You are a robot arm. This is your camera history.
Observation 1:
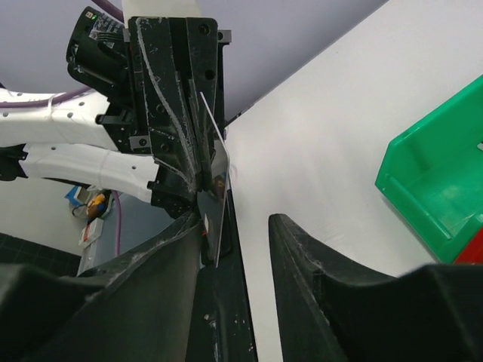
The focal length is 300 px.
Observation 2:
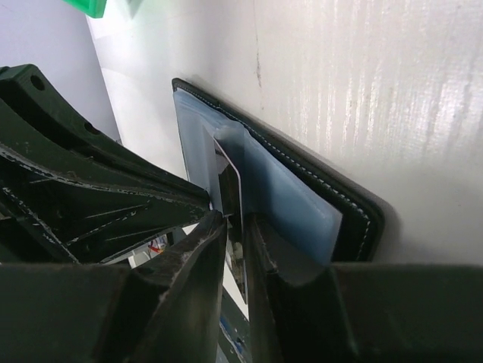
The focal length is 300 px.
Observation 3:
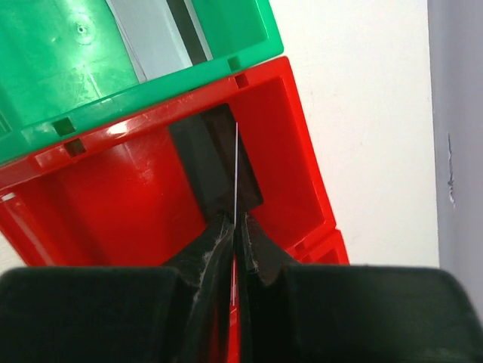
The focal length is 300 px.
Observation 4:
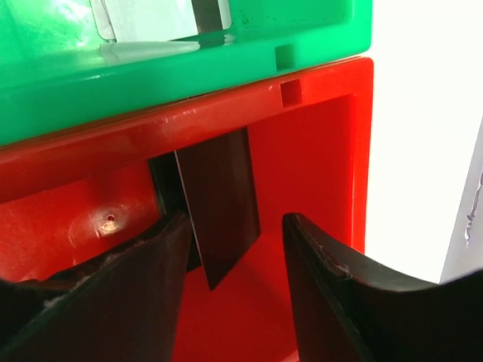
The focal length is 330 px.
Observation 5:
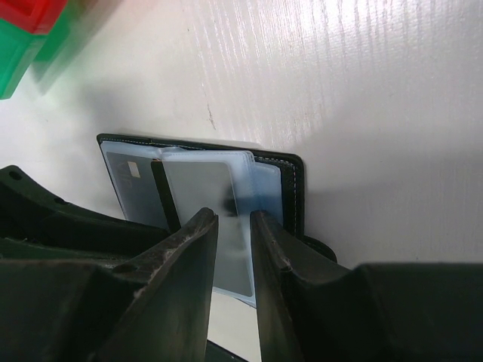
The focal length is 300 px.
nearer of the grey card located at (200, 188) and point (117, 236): grey card located at (200, 188)
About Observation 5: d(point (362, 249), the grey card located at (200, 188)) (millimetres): 88
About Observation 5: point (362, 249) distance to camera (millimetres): 128
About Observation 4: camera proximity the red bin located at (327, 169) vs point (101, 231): red bin located at (327, 169)
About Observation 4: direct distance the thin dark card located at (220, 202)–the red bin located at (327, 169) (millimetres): 61
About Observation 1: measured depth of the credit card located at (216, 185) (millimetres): 165
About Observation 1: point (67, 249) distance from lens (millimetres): 2093
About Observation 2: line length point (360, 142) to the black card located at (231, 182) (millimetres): 70
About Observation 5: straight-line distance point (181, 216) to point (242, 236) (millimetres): 46
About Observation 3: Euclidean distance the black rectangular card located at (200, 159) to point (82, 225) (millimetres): 95
